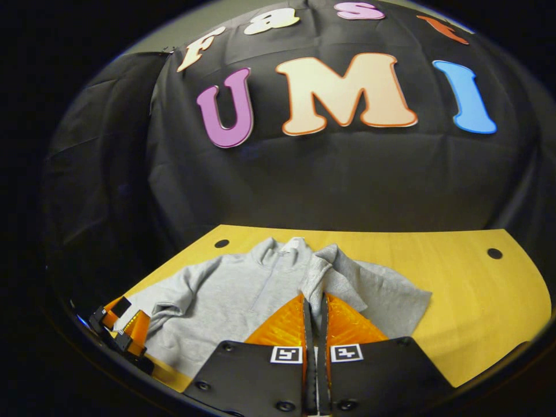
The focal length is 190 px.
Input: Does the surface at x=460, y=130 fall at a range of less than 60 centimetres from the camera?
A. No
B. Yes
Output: B
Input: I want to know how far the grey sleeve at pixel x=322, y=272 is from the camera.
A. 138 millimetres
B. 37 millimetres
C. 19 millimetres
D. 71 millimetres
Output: A
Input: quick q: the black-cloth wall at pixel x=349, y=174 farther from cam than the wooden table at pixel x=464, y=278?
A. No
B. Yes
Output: B
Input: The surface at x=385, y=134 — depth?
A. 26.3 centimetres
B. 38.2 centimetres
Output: B
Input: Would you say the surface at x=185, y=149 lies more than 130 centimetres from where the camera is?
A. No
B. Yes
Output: A
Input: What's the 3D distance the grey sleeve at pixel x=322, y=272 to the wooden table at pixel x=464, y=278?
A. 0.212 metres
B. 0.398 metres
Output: B
